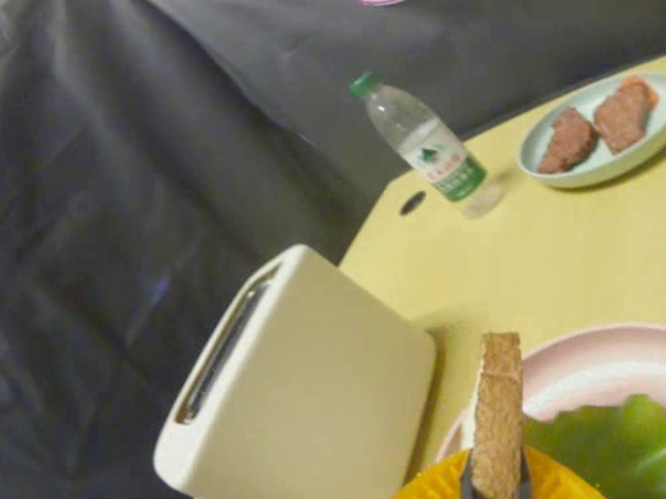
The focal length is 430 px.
Input: How far into the scene is the cream toaster at 305,397, counting from the camera in mm?
Output: 281 millimetres
Input: Roughly how much farther back than the surface at 481,286 is the surface at 286,134 in mm?
Output: 621 millimetres
Input: What distance separates the leafy greens at 636,457 from the camera in mm?
Output: 137 millimetres
Input: I want to know how far the leafy greens at 636,457 is from the cream toaster at 305,397. (in mm)
Output: 209 millimetres
Input: Does the gap between the lens and the surface at 521,478 exceed 200 millimetres? Yes or no?
Output: no
